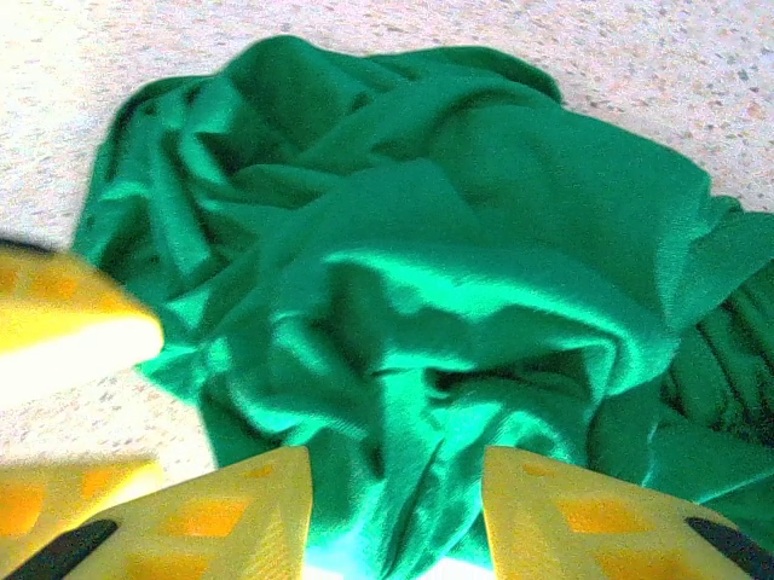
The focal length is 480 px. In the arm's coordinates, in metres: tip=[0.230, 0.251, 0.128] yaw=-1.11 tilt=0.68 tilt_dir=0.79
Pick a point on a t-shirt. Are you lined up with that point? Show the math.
T-shirt: at (460, 278)
Where the gripper would land if lowered vertically: (436, 440)
Error right in the image ≈ 0.010 m
Error up in the image ≈ 0.044 m
Image right, in the arm's axes = (cos(yaw), sin(yaw)) = (cos(-1.11), sin(-1.11)) = (0.445, -0.896)
Image up, in the arm's axes = (-sin(yaw), cos(yaw)) = (0.896, 0.445)
Move = error right × image right + error up × image up = 0.010 × (0.445, -0.896) + 0.044 × (0.896, 0.445) = (0.044, 0.011) m
Goal = tip + move = (0.230, 0.251) + (0.044, 0.011) = (0.274, 0.262) m
Distance to move = √(0.044² + 0.011²) = 0.045 m
Lined up (within 0.02 m)? 0.045 ≥ 0.02, so no
